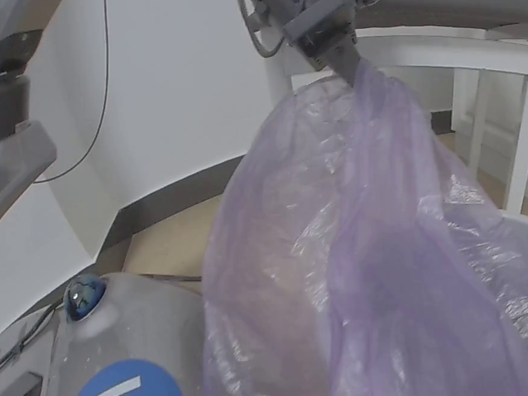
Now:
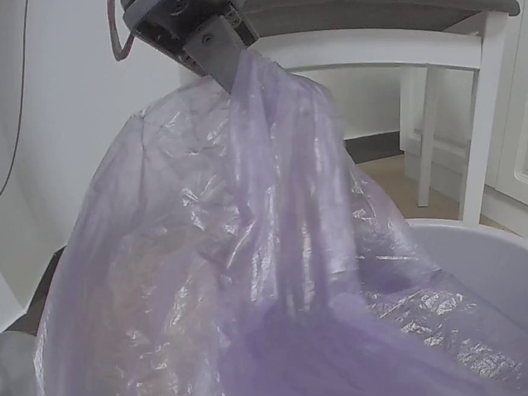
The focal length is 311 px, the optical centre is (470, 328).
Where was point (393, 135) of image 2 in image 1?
[445, 114]
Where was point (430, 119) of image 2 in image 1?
[482, 103]
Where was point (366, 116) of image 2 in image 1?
[426, 97]
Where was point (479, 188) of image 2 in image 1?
[523, 176]
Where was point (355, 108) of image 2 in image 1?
[410, 87]
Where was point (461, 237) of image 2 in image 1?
[504, 222]
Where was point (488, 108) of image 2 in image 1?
out of view
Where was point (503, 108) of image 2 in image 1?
out of view
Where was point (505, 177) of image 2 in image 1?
out of view
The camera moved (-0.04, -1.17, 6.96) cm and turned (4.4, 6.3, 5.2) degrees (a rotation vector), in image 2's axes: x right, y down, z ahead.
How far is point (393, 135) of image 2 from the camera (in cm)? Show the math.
Same point in image 1: (445, 114)
Lens distortion: too large to triangulate
Estimated depth: about 101.2 cm
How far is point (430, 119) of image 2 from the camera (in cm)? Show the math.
Same point in image 1: (482, 103)
Lens distortion: too large to triangulate
Estimated depth: about 62.0 cm
